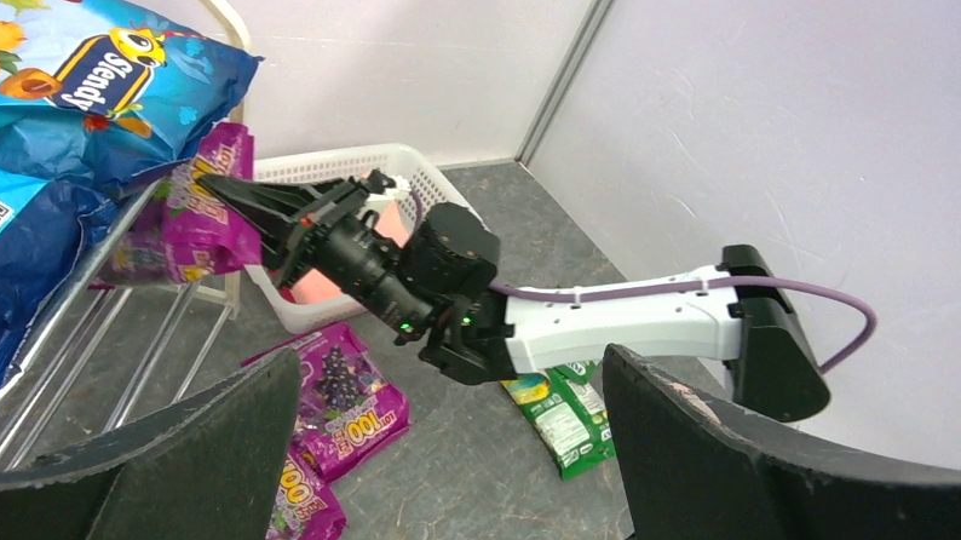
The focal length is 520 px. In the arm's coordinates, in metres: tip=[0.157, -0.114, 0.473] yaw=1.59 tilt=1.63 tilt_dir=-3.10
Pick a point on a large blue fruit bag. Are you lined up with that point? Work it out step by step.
Large blue fruit bag: pixel (18, 223)
Going straight down, the gripper lands: below the image
Gap right in the image ≈ -0.171 m
Gap up in the image ≈ 0.086 m
Image right, in the arm's axes = (cos(yaw), sin(yaw)) = (cos(1.59), sin(1.59)) = (-0.019, 1.000)
Image up, in the arm's axes = (-sin(yaw), cos(yaw)) = (-1.000, -0.019)
Move = gap right × image right + gap up × image up = -0.171 × (-0.019, 1.000) + 0.086 × (-1.000, -0.019) = (-0.083, -0.173) m
New position = tip + move = (0.157, -0.114) + (-0.083, -0.173) = (0.074, -0.287) m
Distance to move = √((-0.083)² + (-0.173)²) = 0.192 m
Lined up (within 0.02 m)? 0.192 ≥ 0.02, so no
